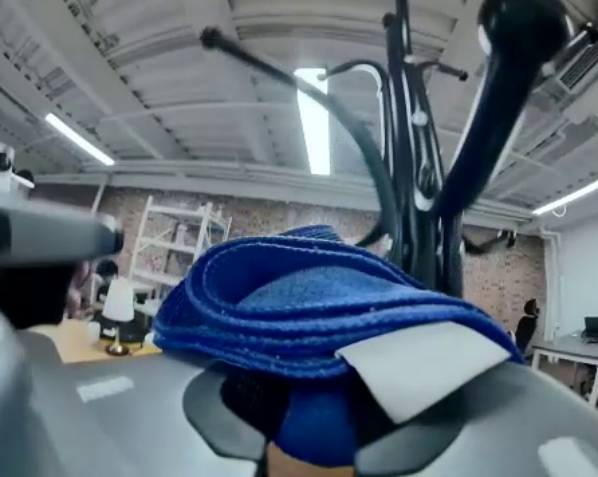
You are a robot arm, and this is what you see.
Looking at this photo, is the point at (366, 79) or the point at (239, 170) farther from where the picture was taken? point at (239, 170)
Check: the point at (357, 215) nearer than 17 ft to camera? yes
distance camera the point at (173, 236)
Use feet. 8.7
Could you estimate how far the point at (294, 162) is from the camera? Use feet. 8.8
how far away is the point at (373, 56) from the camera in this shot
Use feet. 3.5
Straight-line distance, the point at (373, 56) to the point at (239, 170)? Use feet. 6.3
